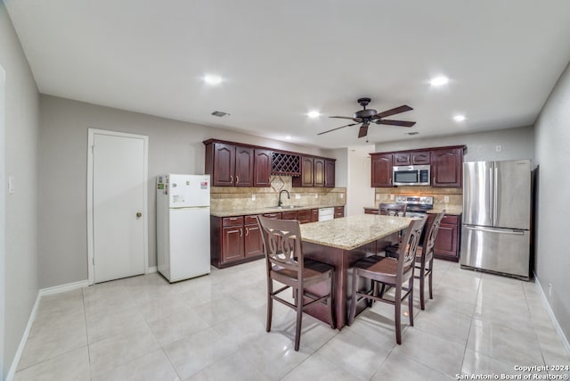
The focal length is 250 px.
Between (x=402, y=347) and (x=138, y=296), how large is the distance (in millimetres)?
2917

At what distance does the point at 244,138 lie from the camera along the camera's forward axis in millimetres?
4969

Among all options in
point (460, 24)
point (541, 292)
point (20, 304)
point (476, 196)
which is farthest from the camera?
point (476, 196)

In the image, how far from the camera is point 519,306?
2.77m

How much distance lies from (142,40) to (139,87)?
103cm

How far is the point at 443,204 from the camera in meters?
5.07

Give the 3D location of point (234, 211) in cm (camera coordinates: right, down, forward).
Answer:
(-90, 38, 442)

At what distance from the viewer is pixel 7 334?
166 centimetres

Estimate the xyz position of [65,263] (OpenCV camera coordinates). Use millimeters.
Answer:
(-2793, 929, 3137)

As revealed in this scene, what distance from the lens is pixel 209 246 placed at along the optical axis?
382 centimetres

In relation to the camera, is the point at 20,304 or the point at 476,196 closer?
the point at 20,304

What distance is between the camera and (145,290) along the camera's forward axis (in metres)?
3.18

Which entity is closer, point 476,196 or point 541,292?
point 541,292

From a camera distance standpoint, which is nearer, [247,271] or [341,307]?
[341,307]

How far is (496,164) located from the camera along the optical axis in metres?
3.76

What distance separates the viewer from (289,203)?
235 inches

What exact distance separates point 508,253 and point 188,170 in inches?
203

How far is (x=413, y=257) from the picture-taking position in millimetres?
2285

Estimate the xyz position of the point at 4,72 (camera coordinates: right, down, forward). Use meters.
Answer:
(-1.80, -0.76, 1.59)

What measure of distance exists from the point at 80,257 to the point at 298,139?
4.32 meters

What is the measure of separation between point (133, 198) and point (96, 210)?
45 centimetres

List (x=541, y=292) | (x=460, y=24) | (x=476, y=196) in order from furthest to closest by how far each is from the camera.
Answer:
(x=476, y=196), (x=541, y=292), (x=460, y=24)

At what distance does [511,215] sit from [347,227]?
2852 millimetres
